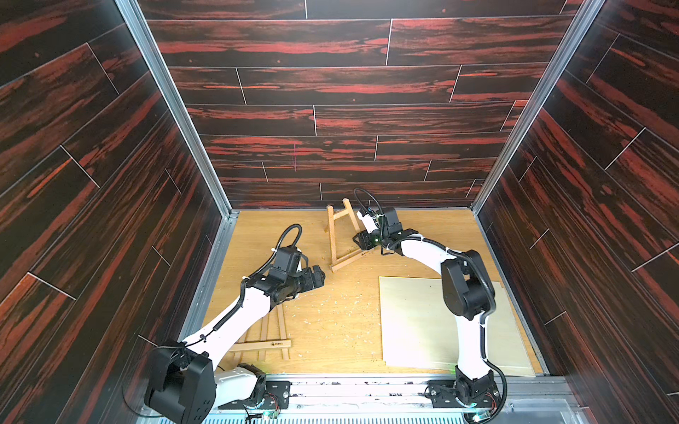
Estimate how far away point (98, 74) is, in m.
0.599
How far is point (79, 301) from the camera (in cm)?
55.1
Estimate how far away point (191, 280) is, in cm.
97.1
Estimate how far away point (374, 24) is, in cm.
69.3
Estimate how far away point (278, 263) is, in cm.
65.1
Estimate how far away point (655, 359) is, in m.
0.547
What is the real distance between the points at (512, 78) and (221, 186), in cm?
114.4
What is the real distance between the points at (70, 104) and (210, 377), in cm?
62.4
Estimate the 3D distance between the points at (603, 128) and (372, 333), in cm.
83.1
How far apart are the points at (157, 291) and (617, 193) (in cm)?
126.5
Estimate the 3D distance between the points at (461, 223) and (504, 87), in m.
0.547
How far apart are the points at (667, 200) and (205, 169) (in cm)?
132.4
